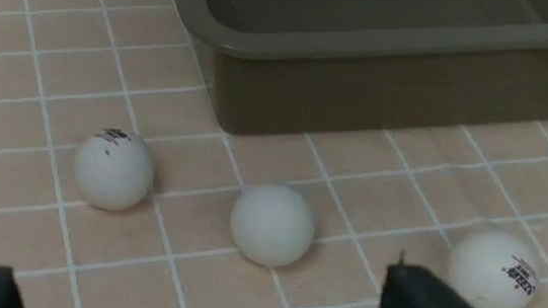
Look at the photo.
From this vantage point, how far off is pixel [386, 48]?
43.9 cm
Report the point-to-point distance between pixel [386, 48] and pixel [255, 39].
6.3 cm
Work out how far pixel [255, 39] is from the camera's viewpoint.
42.7 cm
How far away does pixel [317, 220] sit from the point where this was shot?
47.6 cm
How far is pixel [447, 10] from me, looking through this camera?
63.0 cm
